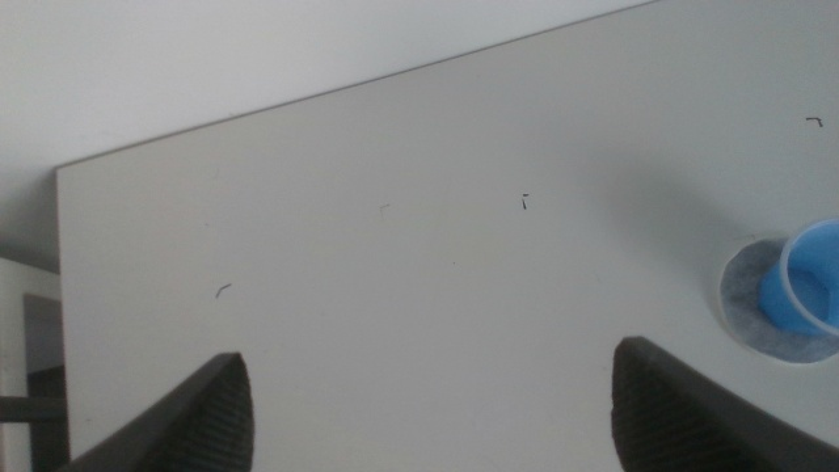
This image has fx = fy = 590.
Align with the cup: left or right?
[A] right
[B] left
[A]
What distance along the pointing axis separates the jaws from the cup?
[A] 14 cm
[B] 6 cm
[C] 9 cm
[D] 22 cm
[D]
